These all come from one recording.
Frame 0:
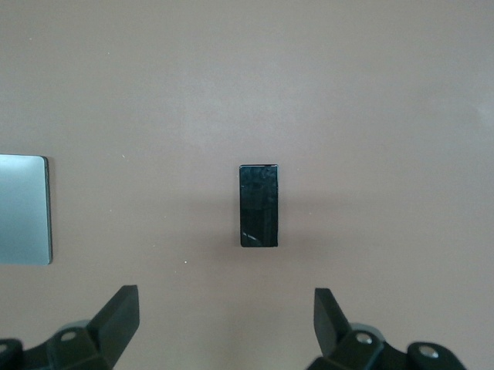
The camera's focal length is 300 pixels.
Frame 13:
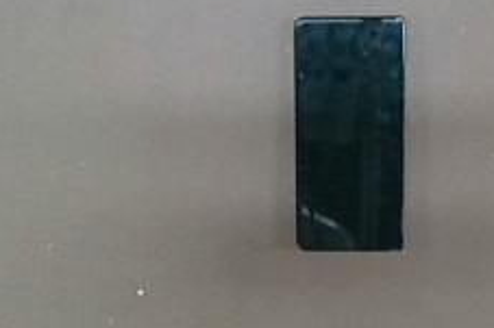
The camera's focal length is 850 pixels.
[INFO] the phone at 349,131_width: 71 millimetres
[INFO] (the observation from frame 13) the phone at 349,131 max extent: 155 millimetres
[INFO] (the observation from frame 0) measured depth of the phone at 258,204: 561 millimetres
